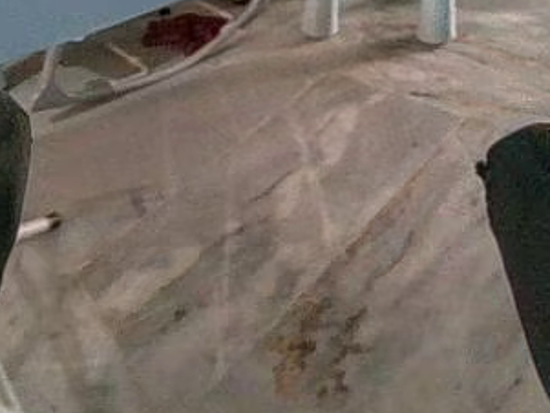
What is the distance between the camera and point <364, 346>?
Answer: 1080 millimetres.
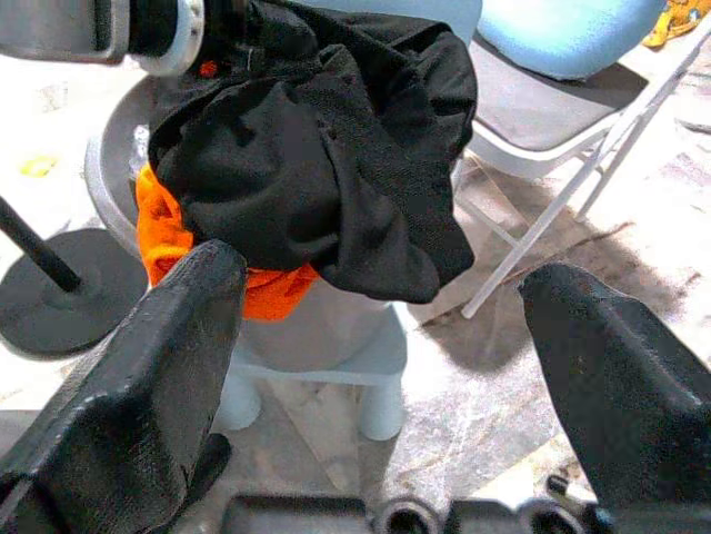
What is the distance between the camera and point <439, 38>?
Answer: 444 millimetres.
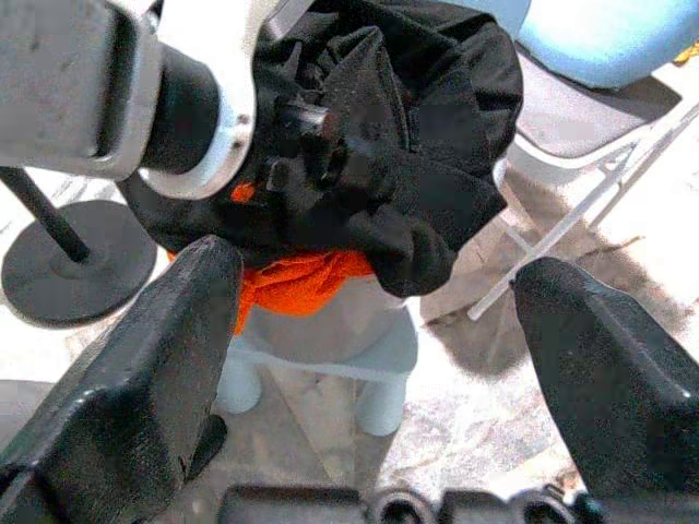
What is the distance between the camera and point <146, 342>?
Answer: 63 millimetres.
